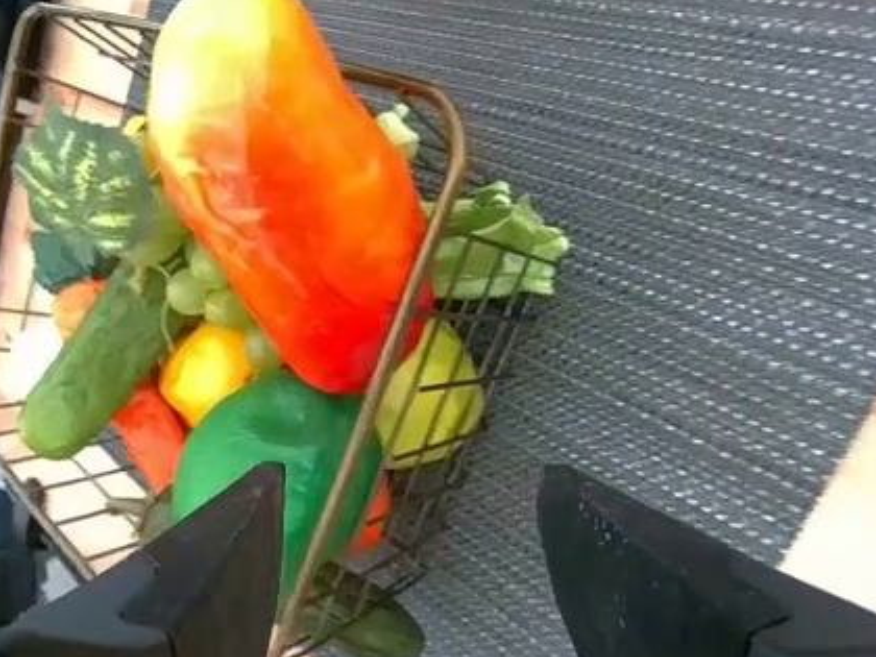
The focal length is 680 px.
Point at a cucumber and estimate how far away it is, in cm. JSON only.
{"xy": [113, 351], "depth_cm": 25.9}
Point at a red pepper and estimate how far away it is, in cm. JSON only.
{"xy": [284, 169], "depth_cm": 16.5}
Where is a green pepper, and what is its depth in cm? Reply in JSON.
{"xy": [284, 424], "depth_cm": 22.1}
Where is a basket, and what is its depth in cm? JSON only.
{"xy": [84, 493], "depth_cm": 53.1}
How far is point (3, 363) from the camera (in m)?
0.62
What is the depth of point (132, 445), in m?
0.29
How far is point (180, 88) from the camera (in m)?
0.16
